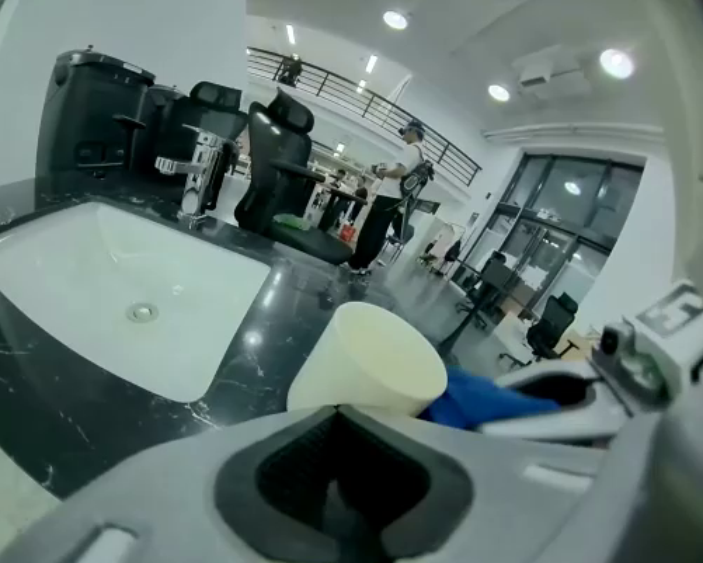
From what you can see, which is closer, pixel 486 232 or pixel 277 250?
pixel 277 250

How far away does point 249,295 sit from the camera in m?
0.251

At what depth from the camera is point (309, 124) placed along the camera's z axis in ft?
3.654

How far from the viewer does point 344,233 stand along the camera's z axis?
12.016 ft

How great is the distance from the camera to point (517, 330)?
299.3cm

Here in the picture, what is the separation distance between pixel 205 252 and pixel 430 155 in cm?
659.7

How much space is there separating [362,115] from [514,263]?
16.741ft

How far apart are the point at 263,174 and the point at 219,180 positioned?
1.010ft

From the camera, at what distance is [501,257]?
9.496 feet

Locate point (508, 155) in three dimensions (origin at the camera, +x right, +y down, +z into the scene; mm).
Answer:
(4358, -3581, 4804)

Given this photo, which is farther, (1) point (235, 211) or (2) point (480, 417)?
(1) point (235, 211)

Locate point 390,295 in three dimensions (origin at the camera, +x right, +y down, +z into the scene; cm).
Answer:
(9.7, 3.4, 51.9)

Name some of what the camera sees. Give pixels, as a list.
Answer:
- mug (368, 361)

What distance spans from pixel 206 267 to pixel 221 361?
0.173 m

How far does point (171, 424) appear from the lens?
0.087 meters

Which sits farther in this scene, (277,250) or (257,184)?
(257,184)

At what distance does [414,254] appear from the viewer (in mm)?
5941

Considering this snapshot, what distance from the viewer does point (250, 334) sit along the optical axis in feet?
0.632
